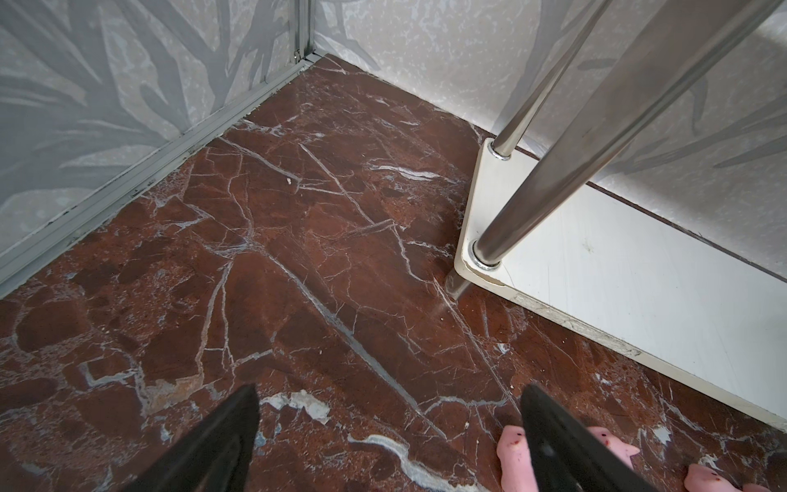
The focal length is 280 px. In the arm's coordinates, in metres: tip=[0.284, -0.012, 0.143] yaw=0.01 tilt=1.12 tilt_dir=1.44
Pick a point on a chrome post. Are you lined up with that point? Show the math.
Chrome post: at (692, 31)
Where the gripper would land if lowered straight down: (335, 436)
Error right in the picture: about 0.094 m
Error up in the picture: about 0.110 m
Picture right, in the arm's axes = (cos(yaw), sin(yaw)) = (cos(0.01), sin(0.01)) = (1.000, 0.010)
Picture up, in the arm's axes = (-sin(yaw), cos(yaw)) = (-0.010, 1.000)
Move = error right * picture right + error up * picture up = 0.094 * (1.000, 0.010) + 0.110 * (-0.010, 1.000) = (0.093, 0.111) m
Target = tip + move = (0.284, -0.012) + (0.093, 0.111) = (0.377, 0.099) m
Length of the move = sqrt(0.093^2 + 0.111^2) = 0.145 m
Lined up (within 0.02 m)? 0.145 >= 0.02, so no
